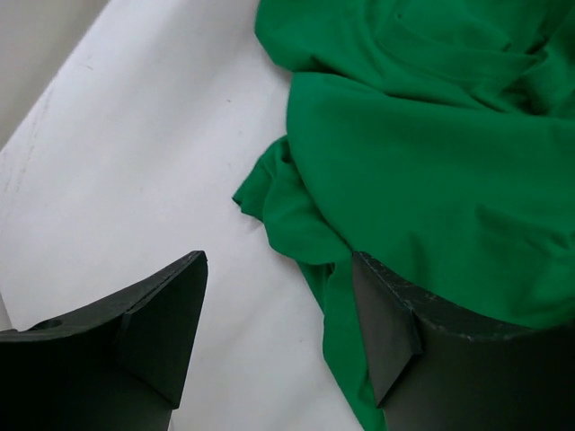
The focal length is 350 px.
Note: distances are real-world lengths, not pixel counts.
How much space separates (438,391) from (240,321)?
25.1 cm

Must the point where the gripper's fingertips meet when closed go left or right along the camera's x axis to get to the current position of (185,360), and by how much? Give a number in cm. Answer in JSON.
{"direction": "left", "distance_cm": 3.0}

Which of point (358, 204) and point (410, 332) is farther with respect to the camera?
point (358, 204)

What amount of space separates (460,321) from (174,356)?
0.083 meters

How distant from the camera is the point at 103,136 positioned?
438 millimetres

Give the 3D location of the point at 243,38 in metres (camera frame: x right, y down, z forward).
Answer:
(-0.050, -0.195, 0.374)

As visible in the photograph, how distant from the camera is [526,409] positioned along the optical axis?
0.145ft

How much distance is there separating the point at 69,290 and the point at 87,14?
418 millimetres

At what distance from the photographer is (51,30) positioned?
0.515 m

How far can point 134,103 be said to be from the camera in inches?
16.81

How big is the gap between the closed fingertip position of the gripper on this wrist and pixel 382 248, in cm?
8.7

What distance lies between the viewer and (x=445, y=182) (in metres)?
0.223

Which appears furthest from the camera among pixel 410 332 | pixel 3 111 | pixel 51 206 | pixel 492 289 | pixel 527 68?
pixel 3 111

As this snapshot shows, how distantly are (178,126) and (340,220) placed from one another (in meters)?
0.243

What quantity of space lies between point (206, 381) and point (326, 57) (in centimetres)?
28.5

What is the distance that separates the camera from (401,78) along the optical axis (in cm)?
24.6

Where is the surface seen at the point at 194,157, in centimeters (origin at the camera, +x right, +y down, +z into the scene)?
(-9.9, -6.5, 36.4)

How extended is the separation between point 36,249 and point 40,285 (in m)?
0.052

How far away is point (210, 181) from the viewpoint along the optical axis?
34.7cm

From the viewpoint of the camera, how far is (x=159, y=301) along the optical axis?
97 mm

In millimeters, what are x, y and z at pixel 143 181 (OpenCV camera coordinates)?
(-163, -43, 388)

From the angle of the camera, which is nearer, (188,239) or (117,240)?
(188,239)

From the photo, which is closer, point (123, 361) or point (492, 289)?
point (123, 361)

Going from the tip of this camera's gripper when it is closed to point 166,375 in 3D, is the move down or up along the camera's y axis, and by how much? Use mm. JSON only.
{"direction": "down", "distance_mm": 29}

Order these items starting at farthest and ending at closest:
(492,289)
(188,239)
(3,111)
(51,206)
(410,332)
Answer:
(3,111)
(51,206)
(188,239)
(492,289)
(410,332)

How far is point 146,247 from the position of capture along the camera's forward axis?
36.4 cm

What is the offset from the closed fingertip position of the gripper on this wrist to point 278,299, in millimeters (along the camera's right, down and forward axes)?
(-4, 48, 139)
